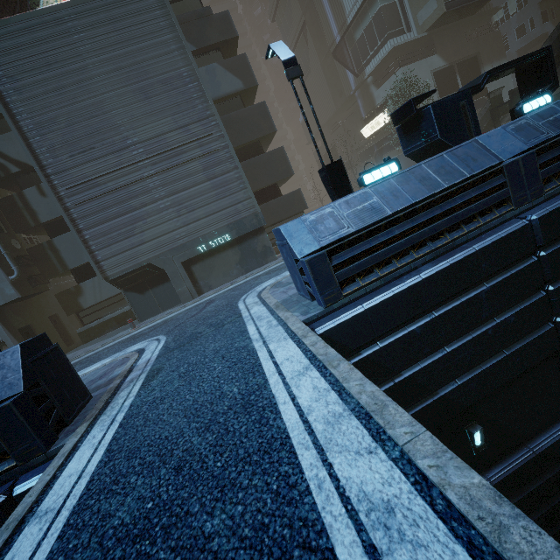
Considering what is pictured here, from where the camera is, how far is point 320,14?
32.1 m

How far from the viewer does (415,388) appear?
6.41 m

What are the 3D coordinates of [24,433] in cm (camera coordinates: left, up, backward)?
(468, -281, -512)

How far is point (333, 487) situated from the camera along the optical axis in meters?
2.31

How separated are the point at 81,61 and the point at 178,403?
17234mm

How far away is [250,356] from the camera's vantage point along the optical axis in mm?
5441

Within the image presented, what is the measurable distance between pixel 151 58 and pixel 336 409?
59.7 feet

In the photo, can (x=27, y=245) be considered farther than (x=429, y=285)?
Yes

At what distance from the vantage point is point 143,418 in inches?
192

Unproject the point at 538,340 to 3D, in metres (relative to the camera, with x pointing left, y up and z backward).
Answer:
(-6.54, -1.54, -7.08)

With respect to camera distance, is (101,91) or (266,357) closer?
(266,357)

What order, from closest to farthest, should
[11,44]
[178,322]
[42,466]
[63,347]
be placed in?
1. [42,466]
2. [178,322]
3. [11,44]
4. [63,347]

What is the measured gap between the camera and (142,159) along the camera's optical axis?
14.6 metres

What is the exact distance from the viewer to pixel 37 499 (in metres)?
3.96

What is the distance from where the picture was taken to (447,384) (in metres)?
6.70

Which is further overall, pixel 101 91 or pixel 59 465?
pixel 101 91

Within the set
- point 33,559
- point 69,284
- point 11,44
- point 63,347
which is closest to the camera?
point 33,559

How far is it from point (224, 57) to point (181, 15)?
10.1 feet

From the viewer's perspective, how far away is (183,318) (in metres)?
12.2

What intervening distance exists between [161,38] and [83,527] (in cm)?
1897

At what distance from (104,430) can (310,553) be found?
473 cm

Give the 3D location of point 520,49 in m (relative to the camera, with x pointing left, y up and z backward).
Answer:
(-29.25, 28.07, -34.09)

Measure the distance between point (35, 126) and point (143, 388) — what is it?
14.9 metres
